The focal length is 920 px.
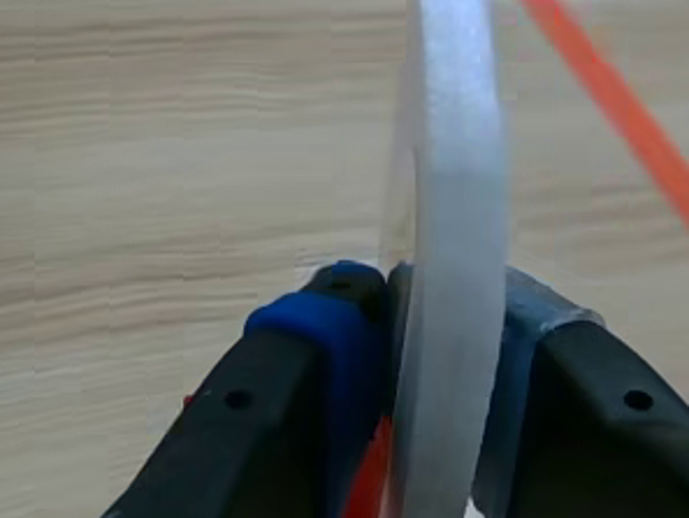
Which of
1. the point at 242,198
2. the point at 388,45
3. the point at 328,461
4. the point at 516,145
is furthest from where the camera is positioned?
the point at 388,45

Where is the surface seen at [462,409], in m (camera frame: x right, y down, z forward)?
(0.014, 0.018, 0.112)

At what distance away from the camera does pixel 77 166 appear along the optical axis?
0.315 metres

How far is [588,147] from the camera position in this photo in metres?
0.364

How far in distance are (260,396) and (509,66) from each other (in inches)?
12.10

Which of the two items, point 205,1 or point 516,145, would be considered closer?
point 516,145

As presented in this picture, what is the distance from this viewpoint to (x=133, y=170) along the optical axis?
1.041 ft

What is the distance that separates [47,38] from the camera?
14.28 inches

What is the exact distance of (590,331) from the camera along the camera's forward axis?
0.426 ft

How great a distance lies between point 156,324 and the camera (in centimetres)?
27.4

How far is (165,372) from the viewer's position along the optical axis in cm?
26.3

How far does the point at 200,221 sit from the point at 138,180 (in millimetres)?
29

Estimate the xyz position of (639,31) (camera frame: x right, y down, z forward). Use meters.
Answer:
(0.139, -0.107, 0.431)

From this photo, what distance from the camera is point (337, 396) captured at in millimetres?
135

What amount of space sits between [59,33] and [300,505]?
0.951 ft

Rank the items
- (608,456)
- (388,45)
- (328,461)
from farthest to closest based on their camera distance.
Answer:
(388,45) → (328,461) → (608,456)

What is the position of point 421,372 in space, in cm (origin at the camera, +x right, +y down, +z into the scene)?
(0.9, 1.4, 10.9)

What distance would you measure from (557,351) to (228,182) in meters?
0.212

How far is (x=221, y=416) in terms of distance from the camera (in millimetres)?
111

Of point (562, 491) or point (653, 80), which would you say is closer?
point (562, 491)

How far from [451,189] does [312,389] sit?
38 mm

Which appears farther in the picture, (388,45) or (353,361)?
(388,45)

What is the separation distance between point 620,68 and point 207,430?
1.131 feet
